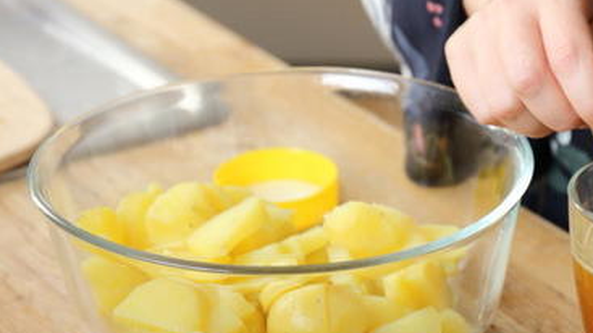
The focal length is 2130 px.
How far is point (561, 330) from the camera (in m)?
0.972
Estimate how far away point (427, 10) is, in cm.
109.0
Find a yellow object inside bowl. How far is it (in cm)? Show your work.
Pixel: (286, 180)
Opposite edges: (222, 164), (336, 194)
Size in pixels = √((336 − 222)² + (194 − 164)²) = 118 px
Actual size ≈ 6.0 cm
Distance from the camera = focal length × actual size ÷ size in pixels = 2130 × 6.0 ÷ 118 = 108.3 cm
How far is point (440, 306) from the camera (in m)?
0.905
